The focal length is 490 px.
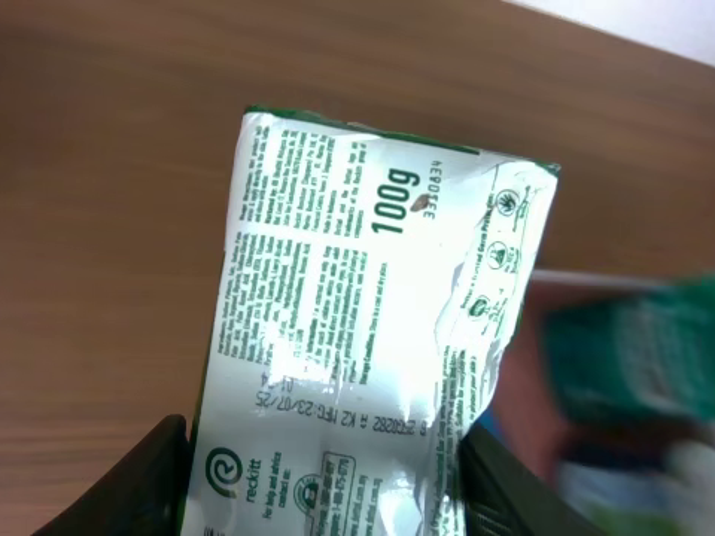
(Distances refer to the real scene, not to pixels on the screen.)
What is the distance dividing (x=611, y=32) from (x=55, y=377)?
0.585 metres

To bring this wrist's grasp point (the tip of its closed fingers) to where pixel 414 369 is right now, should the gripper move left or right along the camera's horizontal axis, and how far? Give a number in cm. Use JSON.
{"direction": "right", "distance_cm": 1.8}

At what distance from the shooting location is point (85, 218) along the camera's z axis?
0.273 m

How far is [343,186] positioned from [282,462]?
48mm

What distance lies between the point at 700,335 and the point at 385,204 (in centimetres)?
25.0

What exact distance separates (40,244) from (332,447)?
25.3cm

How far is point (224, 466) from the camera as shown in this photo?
80 mm

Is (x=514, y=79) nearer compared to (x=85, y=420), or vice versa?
(x=85, y=420)

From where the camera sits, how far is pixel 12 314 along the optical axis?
0.244 m

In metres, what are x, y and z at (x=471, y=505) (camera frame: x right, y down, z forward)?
(0.019, 0.039, 0.080)

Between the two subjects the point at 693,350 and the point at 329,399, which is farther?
the point at 693,350

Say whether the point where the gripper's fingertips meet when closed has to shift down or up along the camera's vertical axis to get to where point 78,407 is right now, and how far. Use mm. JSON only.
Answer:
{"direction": "down", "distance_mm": 40}

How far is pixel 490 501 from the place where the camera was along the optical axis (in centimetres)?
7.1

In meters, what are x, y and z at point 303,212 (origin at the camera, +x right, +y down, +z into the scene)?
(-0.009, -0.010, 0.082)

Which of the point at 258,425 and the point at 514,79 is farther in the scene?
the point at 514,79

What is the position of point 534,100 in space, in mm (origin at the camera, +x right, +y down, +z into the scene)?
(157, -150, 444)

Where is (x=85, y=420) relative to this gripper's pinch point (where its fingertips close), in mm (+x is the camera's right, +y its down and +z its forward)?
(-135, 47, 149)

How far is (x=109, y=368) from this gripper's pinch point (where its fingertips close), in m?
0.206

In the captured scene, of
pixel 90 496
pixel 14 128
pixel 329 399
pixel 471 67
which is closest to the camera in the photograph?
pixel 90 496

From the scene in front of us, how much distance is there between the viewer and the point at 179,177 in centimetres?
30.1

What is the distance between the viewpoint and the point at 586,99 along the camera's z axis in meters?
0.472

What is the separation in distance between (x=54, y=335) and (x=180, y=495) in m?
0.213

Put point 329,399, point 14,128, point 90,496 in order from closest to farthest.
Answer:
point 90,496, point 329,399, point 14,128

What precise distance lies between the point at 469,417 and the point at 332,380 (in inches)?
0.98

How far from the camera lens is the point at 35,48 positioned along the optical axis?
29.0 centimetres

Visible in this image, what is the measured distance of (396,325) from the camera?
8.3 cm

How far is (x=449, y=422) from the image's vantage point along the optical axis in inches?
3.31
